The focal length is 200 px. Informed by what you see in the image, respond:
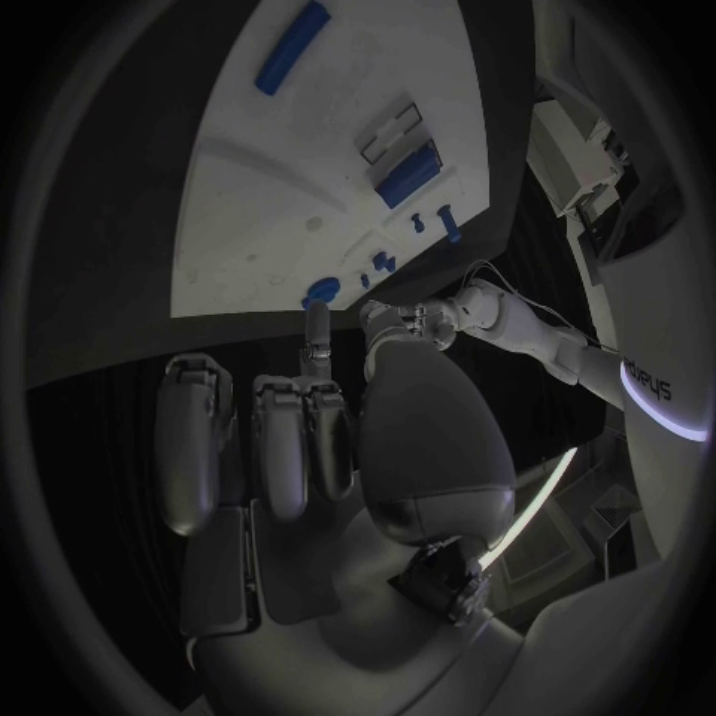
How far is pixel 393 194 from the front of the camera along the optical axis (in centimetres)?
16.5

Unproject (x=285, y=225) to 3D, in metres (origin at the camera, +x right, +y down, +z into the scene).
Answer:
(-0.066, -0.104, 0.174)

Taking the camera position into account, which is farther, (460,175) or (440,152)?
(460,175)

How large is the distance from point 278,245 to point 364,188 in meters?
0.105

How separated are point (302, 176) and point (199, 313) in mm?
220

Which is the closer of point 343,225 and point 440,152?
point 440,152

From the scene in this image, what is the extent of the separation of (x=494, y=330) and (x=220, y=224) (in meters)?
0.510

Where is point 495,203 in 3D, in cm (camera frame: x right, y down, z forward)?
(26.7, -23.1, 27.7)

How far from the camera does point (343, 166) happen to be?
15.1 cm

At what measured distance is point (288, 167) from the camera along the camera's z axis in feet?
0.432

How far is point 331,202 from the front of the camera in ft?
0.584

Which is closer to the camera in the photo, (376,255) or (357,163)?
(357,163)

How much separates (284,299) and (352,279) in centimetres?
13.1

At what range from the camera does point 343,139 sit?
126 millimetres

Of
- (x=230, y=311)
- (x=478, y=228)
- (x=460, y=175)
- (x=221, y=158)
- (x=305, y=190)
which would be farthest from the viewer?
(x=478, y=228)

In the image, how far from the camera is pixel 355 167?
0.514 ft

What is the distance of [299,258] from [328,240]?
0.141 ft

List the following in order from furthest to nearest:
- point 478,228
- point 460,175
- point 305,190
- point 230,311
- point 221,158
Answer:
1. point 478,228
2. point 230,311
3. point 460,175
4. point 305,190
5. point 221,158

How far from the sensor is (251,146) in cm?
10.1

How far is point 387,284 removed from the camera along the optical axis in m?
0.464

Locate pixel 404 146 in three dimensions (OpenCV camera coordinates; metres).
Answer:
(0.045, -0.146, 0.134)

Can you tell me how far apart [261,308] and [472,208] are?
1.265 ft

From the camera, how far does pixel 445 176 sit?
19.0cm
